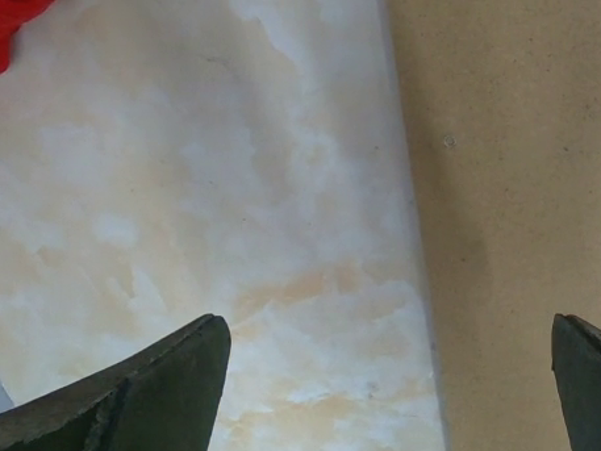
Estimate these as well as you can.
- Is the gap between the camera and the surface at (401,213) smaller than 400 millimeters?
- Yes.
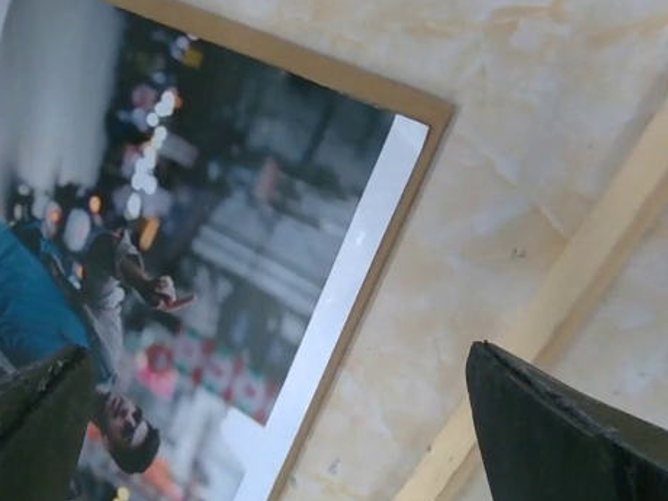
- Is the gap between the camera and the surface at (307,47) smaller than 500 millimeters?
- Yes.
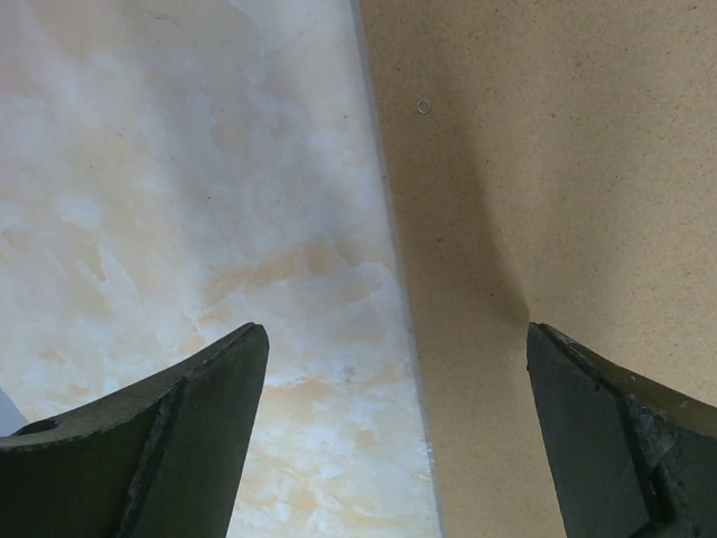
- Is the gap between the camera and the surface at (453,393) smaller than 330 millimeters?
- Yes.
